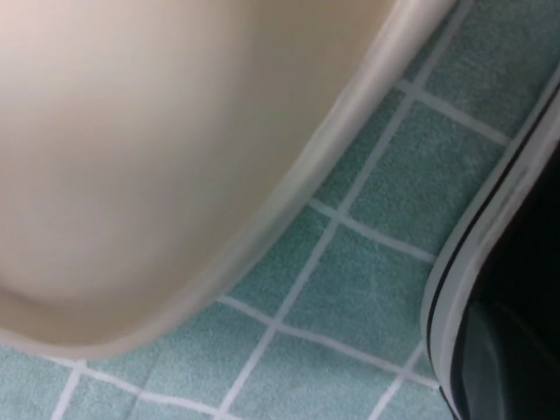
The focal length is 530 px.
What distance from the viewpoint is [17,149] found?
125 millimetres

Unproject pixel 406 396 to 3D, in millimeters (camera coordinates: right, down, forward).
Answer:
(43, 64, 179)

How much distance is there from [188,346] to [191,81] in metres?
0.086

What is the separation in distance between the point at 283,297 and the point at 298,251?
0.054 ft

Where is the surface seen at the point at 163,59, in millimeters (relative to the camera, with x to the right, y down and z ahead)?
(-26, -34, 120)

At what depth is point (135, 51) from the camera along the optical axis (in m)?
0.120

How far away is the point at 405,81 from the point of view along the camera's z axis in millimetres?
142

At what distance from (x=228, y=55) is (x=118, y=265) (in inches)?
2.23

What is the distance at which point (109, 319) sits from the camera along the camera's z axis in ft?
0.415

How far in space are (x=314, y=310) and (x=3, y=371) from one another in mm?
98

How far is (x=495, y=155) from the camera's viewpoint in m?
0.151

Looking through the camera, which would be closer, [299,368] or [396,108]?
[396,108]

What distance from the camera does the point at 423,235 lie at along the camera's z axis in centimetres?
15.9

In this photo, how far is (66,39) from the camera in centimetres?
11.9

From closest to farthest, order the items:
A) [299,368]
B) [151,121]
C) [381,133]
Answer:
[151,121]
[381,133]
[299,368]

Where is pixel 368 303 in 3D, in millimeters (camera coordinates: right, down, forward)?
(28, 29, 166)

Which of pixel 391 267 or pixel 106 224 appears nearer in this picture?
pixel 106 224

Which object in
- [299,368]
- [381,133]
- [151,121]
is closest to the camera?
[151,121]

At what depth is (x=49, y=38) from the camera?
11.9cm

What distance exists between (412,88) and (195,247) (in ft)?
0.235

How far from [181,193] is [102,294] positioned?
31 millimetres

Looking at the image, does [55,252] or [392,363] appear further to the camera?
[392,363]

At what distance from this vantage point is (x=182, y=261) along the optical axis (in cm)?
12.9
